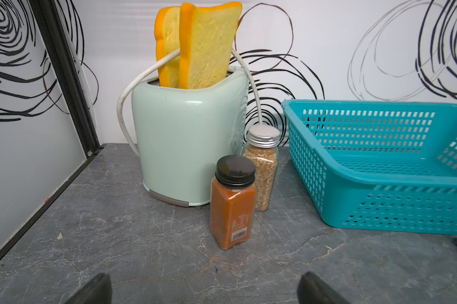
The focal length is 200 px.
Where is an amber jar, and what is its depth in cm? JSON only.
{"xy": [234, 190], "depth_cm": 20.2}
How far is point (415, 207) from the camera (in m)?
0.231
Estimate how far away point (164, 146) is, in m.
0.250
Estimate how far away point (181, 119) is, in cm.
22.5
